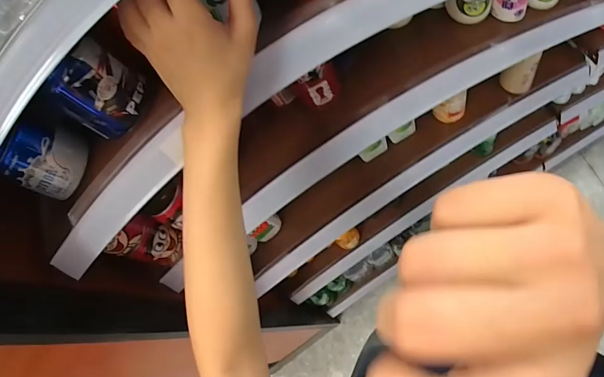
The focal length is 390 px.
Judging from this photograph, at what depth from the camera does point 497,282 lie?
0.083 metres

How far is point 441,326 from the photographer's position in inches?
3.06

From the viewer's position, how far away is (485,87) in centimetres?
69.9

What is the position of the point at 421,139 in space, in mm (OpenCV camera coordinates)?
(231, -102, 739)

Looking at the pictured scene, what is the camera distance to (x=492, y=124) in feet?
2.410

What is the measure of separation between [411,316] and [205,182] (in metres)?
0.228

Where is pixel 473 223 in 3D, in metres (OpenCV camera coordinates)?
(0.047, 0.009, 0.098)

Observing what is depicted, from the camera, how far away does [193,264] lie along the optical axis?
0.974 feet

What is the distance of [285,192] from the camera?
1.702 feet

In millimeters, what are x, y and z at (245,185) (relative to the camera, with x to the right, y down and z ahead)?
(-77, -6, 520)

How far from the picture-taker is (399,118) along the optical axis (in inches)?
19.27

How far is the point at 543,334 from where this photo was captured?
0.070m

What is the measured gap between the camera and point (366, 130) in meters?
0.492
